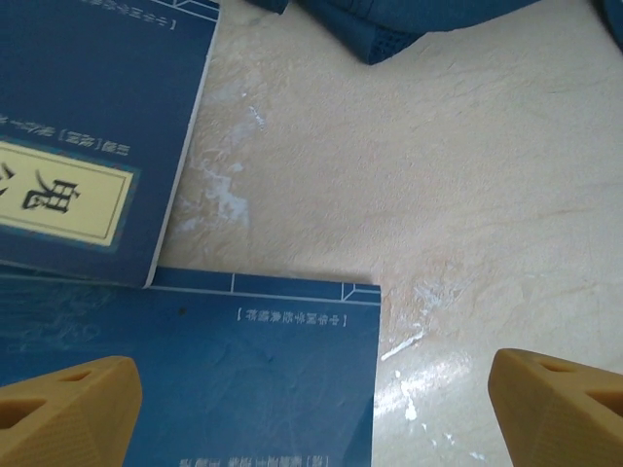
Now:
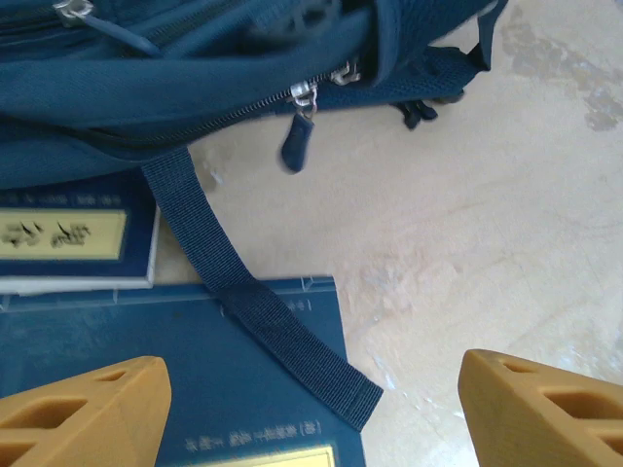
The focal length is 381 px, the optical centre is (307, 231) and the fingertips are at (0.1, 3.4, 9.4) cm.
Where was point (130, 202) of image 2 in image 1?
[142, 159]
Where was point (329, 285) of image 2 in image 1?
[374, 297]
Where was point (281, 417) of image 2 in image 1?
[288, 447]
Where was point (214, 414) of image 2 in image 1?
[214, 434]
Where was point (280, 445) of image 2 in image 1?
out of view
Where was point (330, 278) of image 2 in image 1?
[376, 287]
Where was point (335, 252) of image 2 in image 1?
[388, 248]
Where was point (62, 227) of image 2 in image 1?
[42, 179]
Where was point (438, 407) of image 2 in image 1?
[455, 444]
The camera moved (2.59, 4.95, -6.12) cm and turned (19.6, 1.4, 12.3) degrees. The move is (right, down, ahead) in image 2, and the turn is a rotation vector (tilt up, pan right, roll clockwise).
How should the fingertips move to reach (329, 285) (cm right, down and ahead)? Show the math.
Same point in image 1: (374, 297)
Lens distortion: small
With the camera's turn undone = (374, 297) rotated by (-19.6, -1.4, -12.3) degrees = (401, 426)
Shift in y = 426 − 285 = 141 px
Pixels from centre = 426 − 231 = 195 px
Depth = (focal length × move down − pixels from centre × move ahead) ÷ shift = (381 × 4.95 − 195 × (-6.12)) ÷ 141 = (1885.95 − (-1193.4)) ÷ 141 = 3079.35 ÷ 141 = 21.8 cm
Right of the camera = (x − centre x) × depth ÷ focal length = (329 − 307) × 21.8 ÷ 381 = 1.3 cm
Down from the camera = (y − centre y) × depth ÷ focal length = (285 − 231) × 21.8 ÷ 381 = 3.1 cm
From the fingertips = (right, down, depth) − fingertips = (1.3, 3.1, 21.8) − (0.1, 3.4, 9.4) = (1.2, -0.3, 12.4) cm
Between the fingers? no
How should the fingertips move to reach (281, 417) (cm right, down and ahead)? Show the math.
Same point in image 1: (288, 447)
Lens distortion: small
With the camera's turn undone = (288, 447) rotated by (-19.6, -1.4, -12.3) degrees = (350, 670)
Shift in y = 670 − 417 = 253 px
Pixels from centre = 670 − 231 = 439 px
Depth = (focal length × move down − pixels from centre × move ahead) ÷ shift = (381 × 4.95 − 439 × (-6.12)) ÷ 253 = (1885.95 − (-2686.68)) ÷ 253 = 4572.63 ÷ 253 = 18.1 cm
Right of the camera ≈ -1.2 cm
Down from the camera ≈ 9.0 cm
From the fingertips = (right, down, depth) − fingertips = (-1.2, 9.0, 18.1) − (0.1, 3.4, 9.4) = (-1.3, 5.6, 8.7) cm
Between the fingers? no
